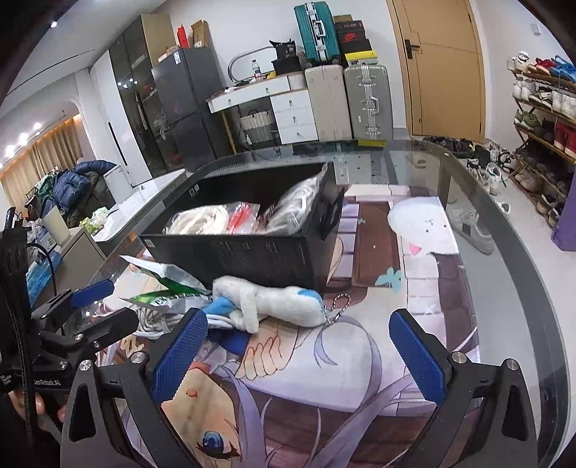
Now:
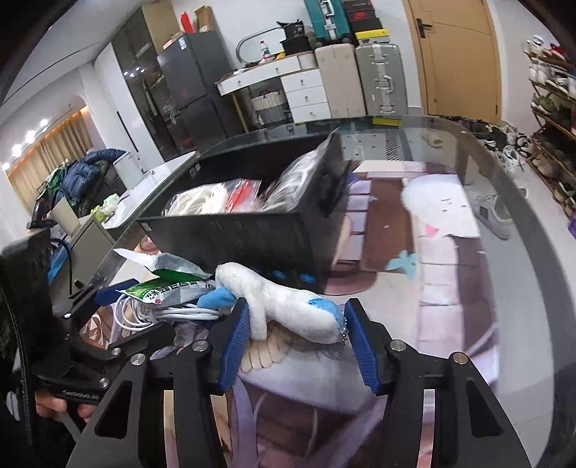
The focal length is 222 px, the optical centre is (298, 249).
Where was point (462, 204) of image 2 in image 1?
[444, 224]
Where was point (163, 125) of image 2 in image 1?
[152, 140]
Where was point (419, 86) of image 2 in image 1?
[404, 106]
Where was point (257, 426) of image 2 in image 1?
[265, 429]
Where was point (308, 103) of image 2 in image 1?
[296, 123]
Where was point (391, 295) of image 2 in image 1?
[380, 307]
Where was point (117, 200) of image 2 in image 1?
[106, 214]
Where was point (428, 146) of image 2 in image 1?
[412, 166]
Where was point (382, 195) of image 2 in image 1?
[370, 218]
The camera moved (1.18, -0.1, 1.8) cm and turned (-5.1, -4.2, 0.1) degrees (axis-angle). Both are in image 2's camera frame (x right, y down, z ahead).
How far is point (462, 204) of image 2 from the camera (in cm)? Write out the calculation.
In image 1: (444, 224)
Lens distortion: too large to triangulate
Depth by eye ≈ 18.2 cm
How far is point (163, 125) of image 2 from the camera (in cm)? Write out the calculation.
In image 1: (152, 140)
Lens distortion: too large to triangulate
Depth by eye ≈ 212.4 cm
